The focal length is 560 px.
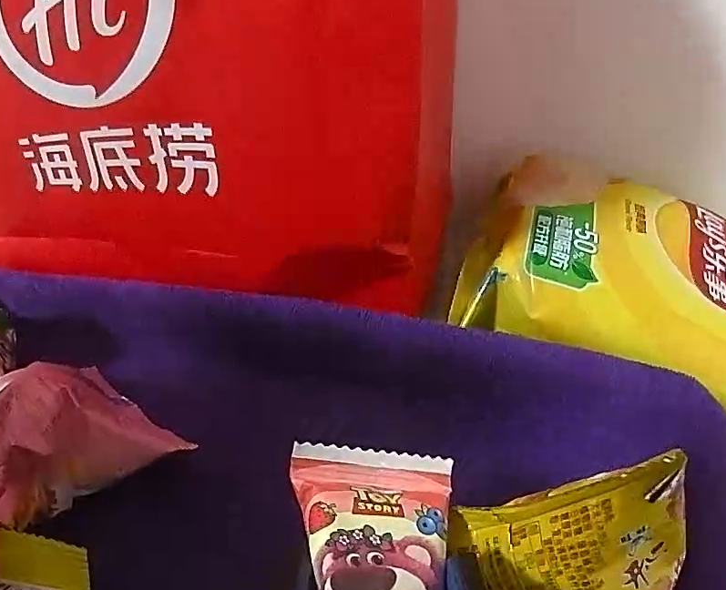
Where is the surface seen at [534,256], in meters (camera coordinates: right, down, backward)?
(0.063, -0.016, -0.203)

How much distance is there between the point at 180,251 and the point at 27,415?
0.084m

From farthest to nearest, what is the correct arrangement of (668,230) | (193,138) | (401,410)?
(668,230)
(401,410)
(193,138)

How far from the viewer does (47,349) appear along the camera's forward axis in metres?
0.229

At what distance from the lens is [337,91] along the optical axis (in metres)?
0.151

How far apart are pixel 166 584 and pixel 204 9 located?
17.4 cm

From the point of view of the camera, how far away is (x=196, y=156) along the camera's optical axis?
177 millimetres

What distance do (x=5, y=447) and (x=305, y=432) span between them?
0.104m

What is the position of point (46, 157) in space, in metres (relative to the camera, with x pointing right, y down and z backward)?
(-0.123, -0.061, -0.194)

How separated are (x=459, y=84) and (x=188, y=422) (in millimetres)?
193

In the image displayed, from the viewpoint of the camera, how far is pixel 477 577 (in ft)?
0.319

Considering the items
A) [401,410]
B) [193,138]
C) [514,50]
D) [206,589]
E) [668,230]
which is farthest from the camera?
[514,50]

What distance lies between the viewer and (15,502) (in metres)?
0.134

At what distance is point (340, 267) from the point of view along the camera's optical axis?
19.3 centimetres

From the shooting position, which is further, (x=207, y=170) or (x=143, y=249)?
(x=143, y=249)

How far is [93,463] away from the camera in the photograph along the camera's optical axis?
6.23 inches

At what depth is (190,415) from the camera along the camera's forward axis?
0.202 m

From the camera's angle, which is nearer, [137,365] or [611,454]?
[611,454]

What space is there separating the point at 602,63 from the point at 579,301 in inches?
4.74

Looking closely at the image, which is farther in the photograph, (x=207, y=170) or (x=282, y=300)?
(x=282, y=300)

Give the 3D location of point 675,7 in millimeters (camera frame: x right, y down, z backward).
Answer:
(132, -137, -199)

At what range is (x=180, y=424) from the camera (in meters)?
0.200
